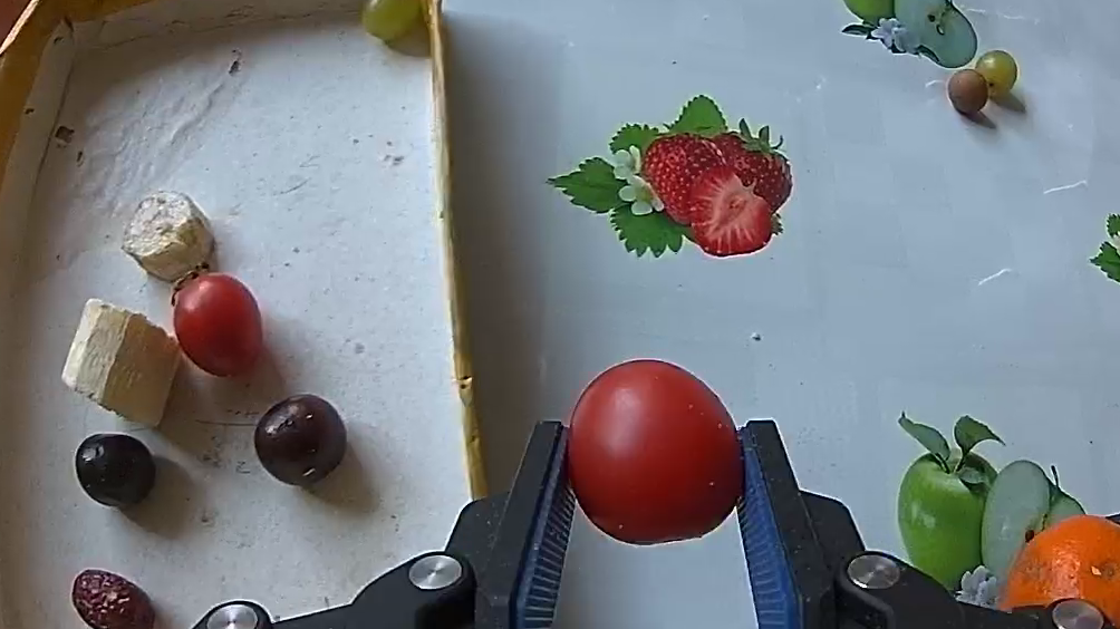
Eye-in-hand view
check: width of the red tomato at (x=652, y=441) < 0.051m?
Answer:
Yes.
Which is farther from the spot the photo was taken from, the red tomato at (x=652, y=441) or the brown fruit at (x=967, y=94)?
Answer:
The brown fruit.
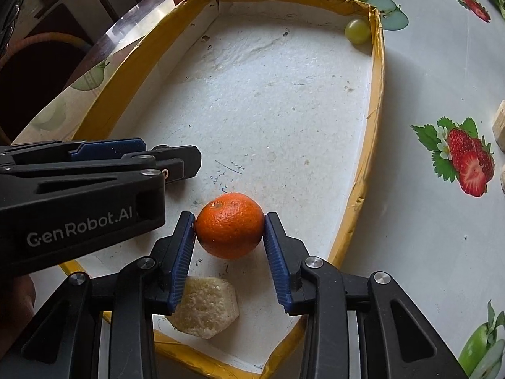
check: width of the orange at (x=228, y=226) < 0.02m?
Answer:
No.
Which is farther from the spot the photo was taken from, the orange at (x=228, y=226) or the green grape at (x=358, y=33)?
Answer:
The green grape.
